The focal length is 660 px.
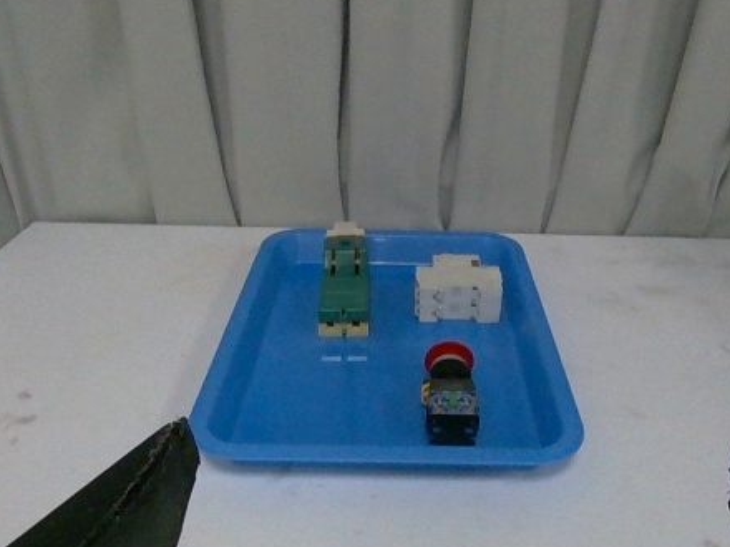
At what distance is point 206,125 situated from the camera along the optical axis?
2.246 feet

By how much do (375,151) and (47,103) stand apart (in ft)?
1.099

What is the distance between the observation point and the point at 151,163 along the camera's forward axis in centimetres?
70.8

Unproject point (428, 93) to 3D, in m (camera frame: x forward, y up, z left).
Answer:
(0.655, 0.177, -0.063)

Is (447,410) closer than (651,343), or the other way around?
(447,410)

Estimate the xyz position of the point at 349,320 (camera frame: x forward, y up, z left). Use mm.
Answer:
(572, -41, 13)

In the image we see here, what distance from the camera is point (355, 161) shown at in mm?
704

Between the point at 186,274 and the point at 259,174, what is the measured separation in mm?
132

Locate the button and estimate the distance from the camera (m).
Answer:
[452,392], 0.465 m

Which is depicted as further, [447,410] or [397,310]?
[397,310]

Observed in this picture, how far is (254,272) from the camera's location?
617mm

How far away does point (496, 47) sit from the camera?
628mm

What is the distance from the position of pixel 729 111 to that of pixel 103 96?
0.626 m

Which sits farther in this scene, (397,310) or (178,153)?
(178,153)

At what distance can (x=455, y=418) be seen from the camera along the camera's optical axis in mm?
450

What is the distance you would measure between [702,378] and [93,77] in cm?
62.6

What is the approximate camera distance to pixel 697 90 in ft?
2.083

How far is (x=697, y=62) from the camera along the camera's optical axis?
0.621 metres
